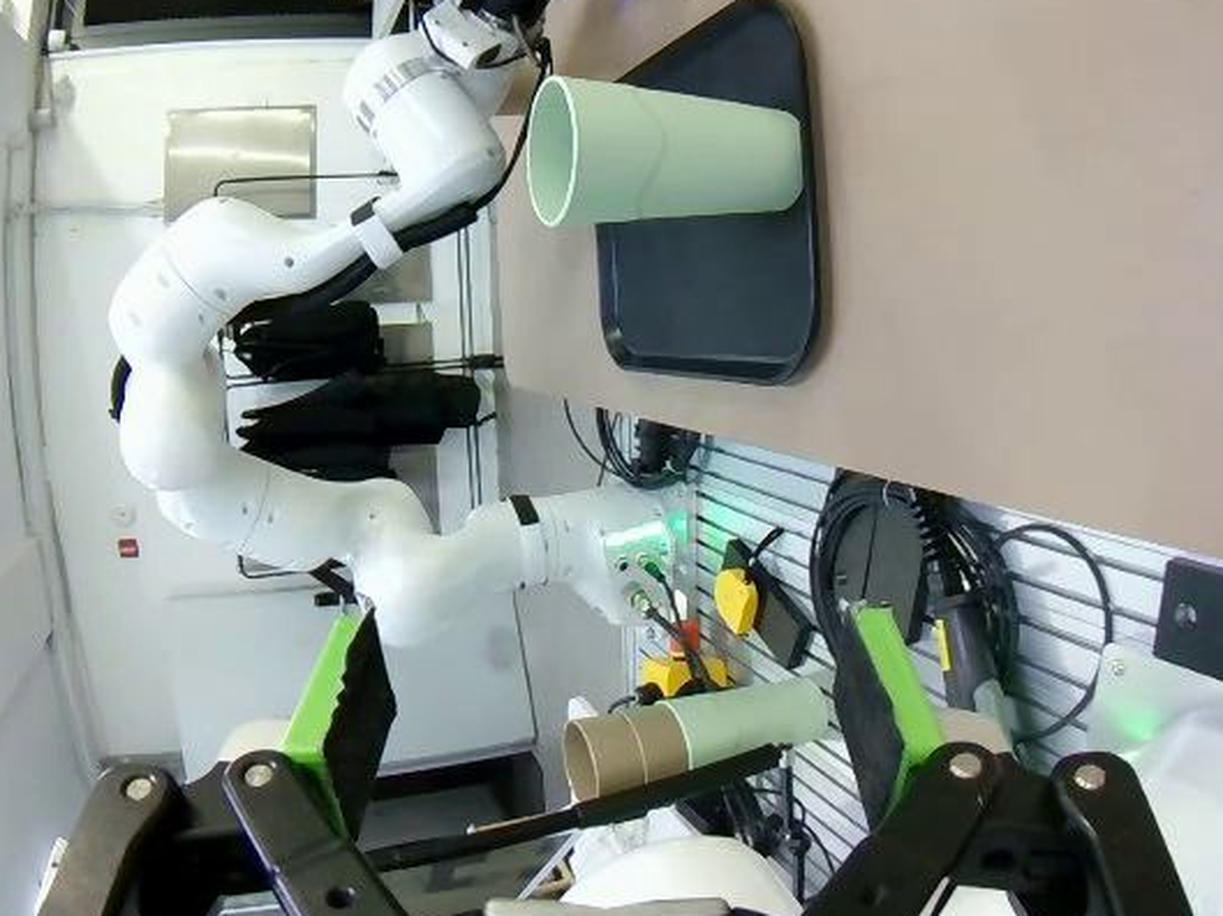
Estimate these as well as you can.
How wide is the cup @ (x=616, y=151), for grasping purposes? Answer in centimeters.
7.3

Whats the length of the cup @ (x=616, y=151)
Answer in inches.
6.7

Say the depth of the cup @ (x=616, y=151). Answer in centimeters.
43.9

